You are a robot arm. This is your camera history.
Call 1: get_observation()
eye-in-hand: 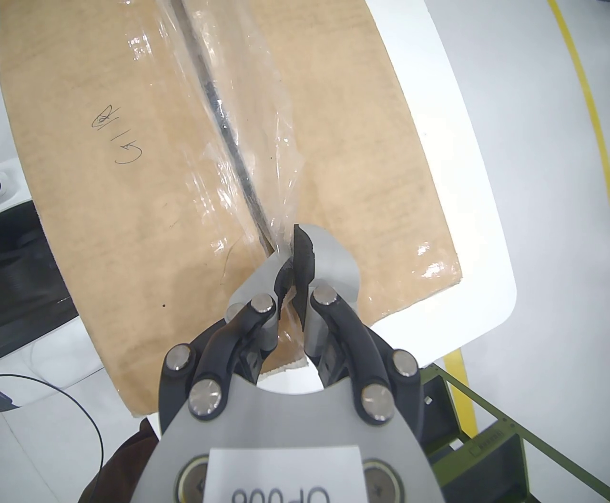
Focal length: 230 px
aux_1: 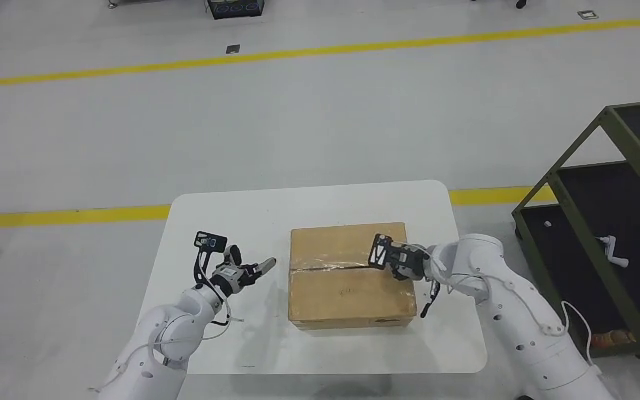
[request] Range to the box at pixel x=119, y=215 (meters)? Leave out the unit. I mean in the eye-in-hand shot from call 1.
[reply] 0.132
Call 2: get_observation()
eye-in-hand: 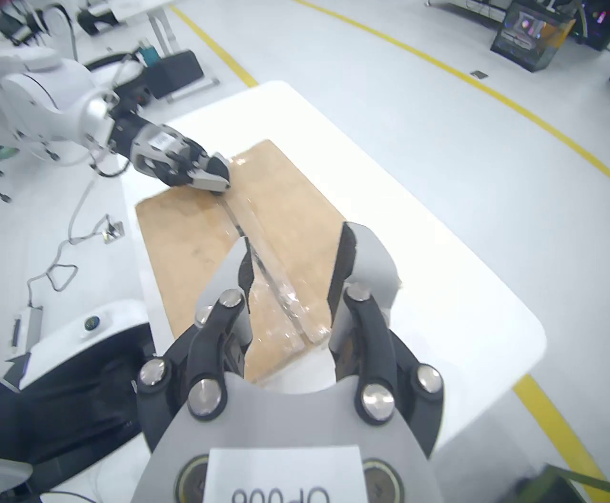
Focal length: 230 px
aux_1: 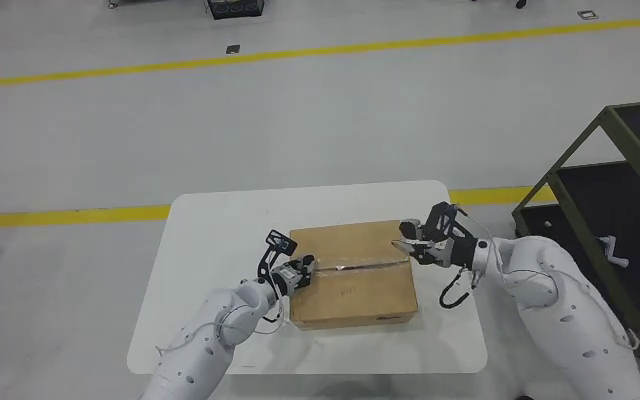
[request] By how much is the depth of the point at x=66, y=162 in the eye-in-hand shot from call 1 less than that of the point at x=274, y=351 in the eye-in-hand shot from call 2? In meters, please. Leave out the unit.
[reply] 0.102
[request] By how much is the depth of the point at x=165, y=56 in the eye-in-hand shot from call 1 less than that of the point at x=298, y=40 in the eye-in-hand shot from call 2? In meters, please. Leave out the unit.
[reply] 2.035
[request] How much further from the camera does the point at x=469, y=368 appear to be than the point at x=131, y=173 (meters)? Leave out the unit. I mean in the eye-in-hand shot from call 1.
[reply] 0.978
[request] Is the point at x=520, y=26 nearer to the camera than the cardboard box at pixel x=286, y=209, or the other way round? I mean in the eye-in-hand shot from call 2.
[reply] cardboard box at pixel x=286, y=209
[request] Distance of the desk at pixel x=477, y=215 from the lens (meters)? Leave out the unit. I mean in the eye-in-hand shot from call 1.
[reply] 0.354
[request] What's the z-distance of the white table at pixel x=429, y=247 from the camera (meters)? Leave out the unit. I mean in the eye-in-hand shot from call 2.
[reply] 0.439
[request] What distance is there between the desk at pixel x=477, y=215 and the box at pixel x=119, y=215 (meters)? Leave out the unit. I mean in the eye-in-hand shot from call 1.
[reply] 0.454
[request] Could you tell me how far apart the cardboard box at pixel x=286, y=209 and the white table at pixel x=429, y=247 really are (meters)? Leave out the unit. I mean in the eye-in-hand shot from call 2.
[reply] 0.306
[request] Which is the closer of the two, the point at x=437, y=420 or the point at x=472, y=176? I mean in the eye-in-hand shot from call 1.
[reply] point at x=472, y=176
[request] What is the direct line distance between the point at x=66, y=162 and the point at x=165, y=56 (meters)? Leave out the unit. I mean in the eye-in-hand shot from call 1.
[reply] 0.088
